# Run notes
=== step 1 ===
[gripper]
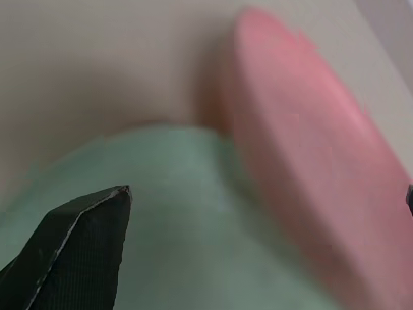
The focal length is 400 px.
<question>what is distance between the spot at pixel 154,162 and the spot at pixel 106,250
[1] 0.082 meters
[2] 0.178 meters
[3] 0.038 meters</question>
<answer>1</answer>
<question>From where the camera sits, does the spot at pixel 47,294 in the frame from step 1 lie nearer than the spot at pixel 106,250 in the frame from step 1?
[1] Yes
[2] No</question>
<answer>1</answer>
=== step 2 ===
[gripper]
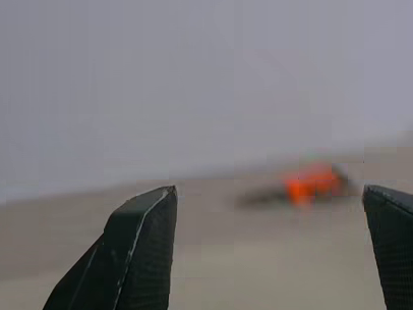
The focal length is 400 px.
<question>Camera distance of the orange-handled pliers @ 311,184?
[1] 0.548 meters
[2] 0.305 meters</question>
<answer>1</answer>
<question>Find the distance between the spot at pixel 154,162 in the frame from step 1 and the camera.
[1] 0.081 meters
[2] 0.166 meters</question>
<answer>2</answer>
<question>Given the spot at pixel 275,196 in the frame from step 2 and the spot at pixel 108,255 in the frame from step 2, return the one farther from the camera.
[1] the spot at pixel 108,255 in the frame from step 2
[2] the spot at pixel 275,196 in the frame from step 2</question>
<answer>2</answer>
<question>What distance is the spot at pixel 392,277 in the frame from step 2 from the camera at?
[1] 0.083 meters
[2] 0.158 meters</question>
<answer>1</answer>
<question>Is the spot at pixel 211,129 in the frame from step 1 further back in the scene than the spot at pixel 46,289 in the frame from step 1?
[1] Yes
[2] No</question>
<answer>1</answer>
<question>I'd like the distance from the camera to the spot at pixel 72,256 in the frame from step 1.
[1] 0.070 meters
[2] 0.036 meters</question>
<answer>1</answer>
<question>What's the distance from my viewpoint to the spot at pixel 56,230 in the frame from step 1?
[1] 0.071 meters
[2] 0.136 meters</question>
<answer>1</answer>
